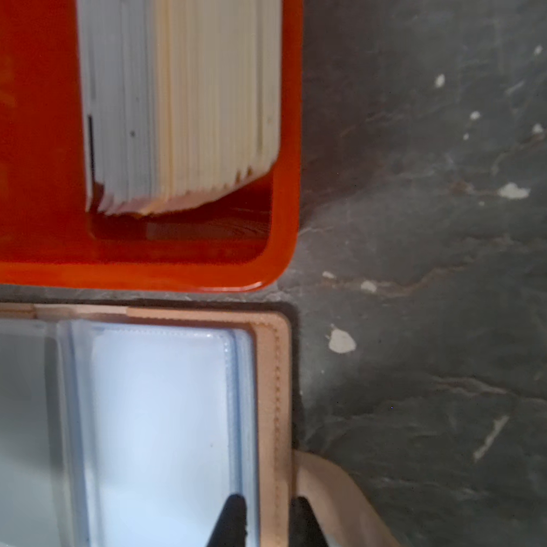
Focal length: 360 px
How far ahead of your fingertips is the orange tray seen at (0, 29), counting only the way the gripper faces? A rough figure will do. Spell it out. -> Fifty-six millimetres.
sideways and vertical correction to aim the gripper at the orange tray? A rough figure will do. Spell it out. -> Seventy millimetres to the left and one hundred six millimetres up.
